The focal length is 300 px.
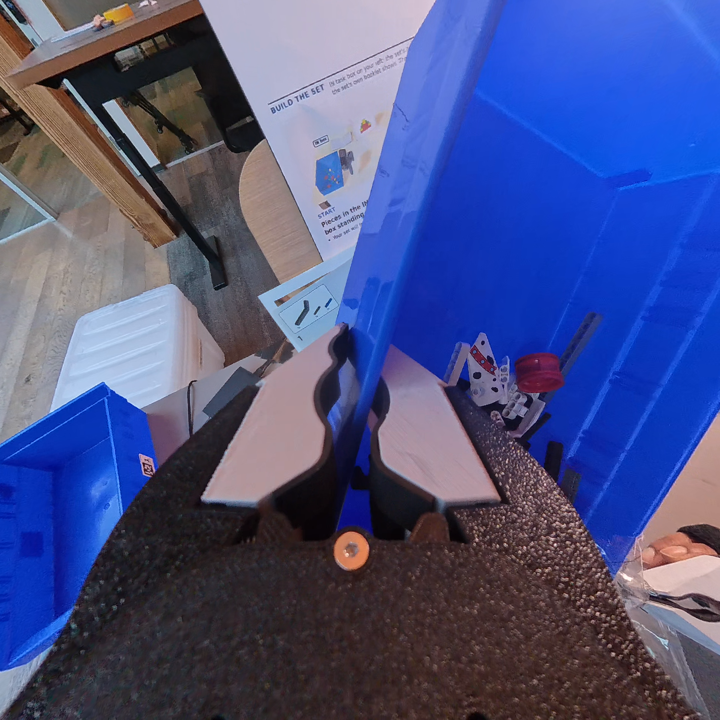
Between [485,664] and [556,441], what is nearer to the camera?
[485,664]

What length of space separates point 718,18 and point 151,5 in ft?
5.926

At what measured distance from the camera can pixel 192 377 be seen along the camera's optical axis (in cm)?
106.7

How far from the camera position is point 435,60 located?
0.101 metres

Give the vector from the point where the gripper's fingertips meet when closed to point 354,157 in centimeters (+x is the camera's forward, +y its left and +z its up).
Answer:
(9.6, 0.5, 15.2)

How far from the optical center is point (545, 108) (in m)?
0.169

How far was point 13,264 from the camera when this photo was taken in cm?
259.9

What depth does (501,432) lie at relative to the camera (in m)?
0.080

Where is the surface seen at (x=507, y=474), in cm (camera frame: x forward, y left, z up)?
(7.0, -3.4, -2.6)

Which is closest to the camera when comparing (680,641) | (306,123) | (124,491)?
(306,123)

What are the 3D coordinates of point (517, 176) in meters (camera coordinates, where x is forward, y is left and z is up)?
(0.189, -0.099, 0.115)

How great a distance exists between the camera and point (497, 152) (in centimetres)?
18.1

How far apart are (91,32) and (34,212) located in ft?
10.342

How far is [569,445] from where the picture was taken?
0.231 meters

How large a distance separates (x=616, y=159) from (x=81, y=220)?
391.7 cm

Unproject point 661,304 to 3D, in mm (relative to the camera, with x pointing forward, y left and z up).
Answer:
(194, -194, 36)

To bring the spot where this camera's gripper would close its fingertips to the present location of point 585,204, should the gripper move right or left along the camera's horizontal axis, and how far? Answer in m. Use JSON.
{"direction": "right", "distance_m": 0.157}

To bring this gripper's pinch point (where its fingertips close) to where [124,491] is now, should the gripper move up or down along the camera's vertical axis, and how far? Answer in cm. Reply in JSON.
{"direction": "down", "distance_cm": 18.8}

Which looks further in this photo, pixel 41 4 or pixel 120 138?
pixel 41 4

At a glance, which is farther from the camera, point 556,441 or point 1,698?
point 1,698

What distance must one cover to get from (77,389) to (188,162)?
9.494 feet

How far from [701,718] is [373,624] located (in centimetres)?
46.4

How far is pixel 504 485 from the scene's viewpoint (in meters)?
0.067

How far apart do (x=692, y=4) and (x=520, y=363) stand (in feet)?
0.587

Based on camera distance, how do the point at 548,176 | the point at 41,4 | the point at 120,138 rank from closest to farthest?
1. the point at 548,176
2. the point at 120,138
3. the point at 41,4

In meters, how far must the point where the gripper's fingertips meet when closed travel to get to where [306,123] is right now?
0.189

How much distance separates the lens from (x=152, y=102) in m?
3.773
